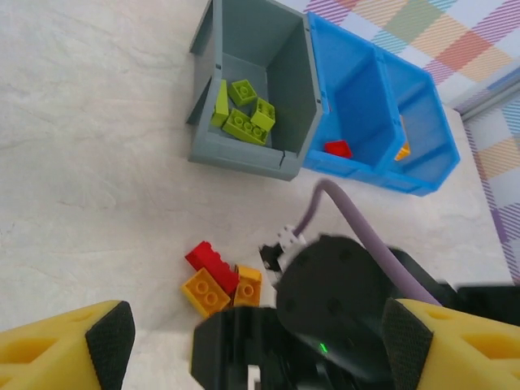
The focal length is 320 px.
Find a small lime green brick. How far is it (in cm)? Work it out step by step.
Position in the image: (239, 126)
Endpoints: (227, 118), (266, 140)
Apparent size = sqrt((266 - 227)**2 + (140 - 118)**2) = 45 px
Physical size ~ 6.4 cm
Depth = focal length * physical size / apparent size = 320 * 6.4 / 45 = 45.5 cm
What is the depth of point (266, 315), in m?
0.238
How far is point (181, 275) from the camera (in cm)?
36.6
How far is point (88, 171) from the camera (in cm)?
36.1
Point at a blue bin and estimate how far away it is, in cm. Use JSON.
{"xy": [370, 88], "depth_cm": 55.0}
